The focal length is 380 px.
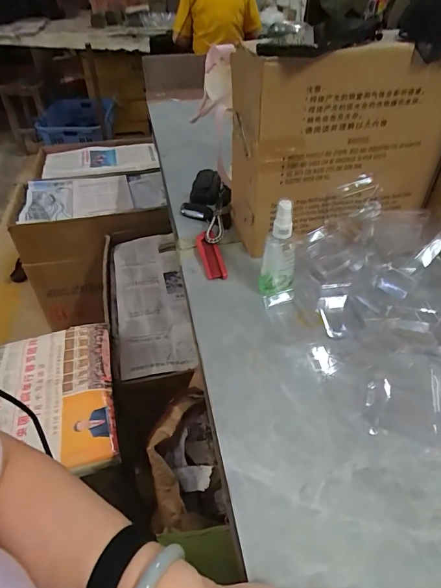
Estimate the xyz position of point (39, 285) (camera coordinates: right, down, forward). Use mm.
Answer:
(-654, -29, 1365)

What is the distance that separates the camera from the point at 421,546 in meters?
0.30

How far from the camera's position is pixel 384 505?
32.5 centimetres

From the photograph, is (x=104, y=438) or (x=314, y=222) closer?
(x=314, y=222)

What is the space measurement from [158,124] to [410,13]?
74.1cm

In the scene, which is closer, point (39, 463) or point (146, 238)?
point (39, 463)

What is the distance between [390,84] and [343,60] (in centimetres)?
7.5

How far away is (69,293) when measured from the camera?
54.65 inches

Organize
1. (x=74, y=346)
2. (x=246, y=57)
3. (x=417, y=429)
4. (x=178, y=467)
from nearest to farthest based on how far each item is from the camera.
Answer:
1. (x=417, y=429)
2. (x=246, y=57)
3. (x=178, y=467)
4. (x=74, y=346)

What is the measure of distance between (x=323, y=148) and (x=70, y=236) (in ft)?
3.31

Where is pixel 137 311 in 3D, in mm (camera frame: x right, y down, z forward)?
(-221, 46, 1009)

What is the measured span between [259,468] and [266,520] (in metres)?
0.04

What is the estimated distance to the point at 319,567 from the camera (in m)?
0.29

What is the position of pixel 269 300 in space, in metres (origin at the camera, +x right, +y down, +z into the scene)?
(0.066, 0.008, 0.510)

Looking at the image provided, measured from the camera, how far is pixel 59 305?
1407 millimetres

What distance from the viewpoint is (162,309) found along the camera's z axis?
1016 mm

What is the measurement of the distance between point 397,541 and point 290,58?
474mm

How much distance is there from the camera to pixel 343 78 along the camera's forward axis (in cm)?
44.2

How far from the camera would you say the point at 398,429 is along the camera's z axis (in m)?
0.38

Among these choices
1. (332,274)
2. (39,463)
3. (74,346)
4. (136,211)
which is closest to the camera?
(39,463)

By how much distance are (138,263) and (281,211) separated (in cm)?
80.2

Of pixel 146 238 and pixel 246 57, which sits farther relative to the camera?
pixel 146 238

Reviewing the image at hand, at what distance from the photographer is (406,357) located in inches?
17.38
